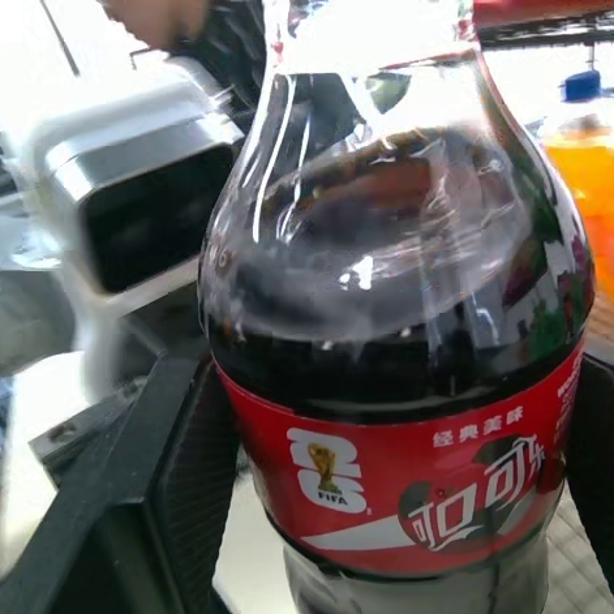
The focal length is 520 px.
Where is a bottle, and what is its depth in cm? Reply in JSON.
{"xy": [409, 331], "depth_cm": 5.8}
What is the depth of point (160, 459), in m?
0.06
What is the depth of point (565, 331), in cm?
6.3
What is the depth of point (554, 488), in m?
0.07
